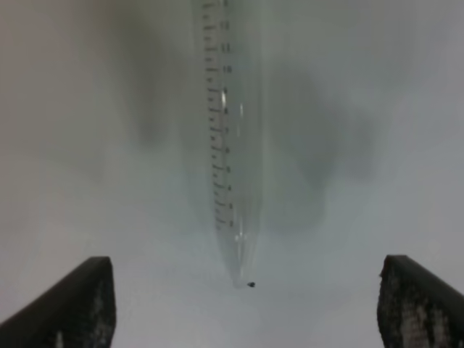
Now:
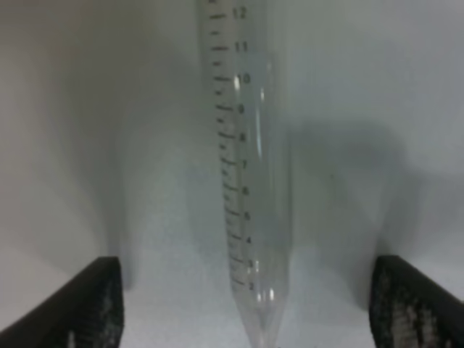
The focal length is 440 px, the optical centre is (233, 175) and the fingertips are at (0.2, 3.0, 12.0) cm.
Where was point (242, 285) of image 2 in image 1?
[224, 224]
